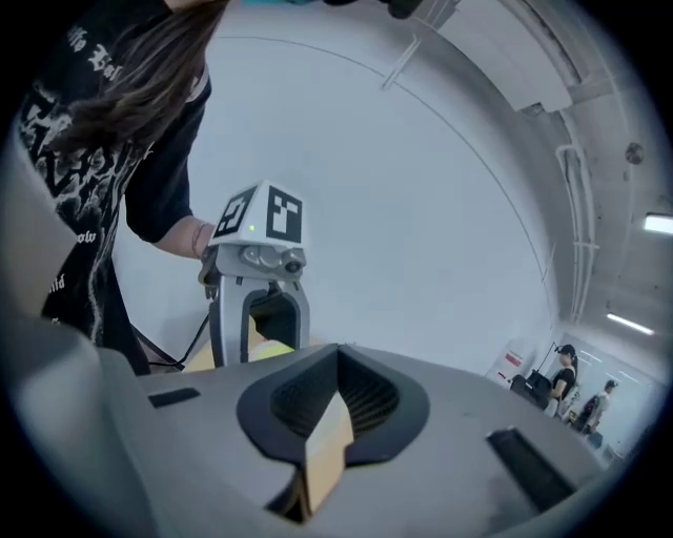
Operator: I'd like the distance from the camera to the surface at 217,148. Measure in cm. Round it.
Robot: about 54 cm
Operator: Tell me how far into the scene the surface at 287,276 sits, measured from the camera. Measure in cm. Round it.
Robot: about 17 cm
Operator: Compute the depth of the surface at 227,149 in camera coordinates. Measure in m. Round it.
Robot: about 0.55 m
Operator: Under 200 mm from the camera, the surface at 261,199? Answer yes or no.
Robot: yes
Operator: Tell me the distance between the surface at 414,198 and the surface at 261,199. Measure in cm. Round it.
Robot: about 73 cm
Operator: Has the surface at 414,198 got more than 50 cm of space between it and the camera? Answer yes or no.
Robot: yes
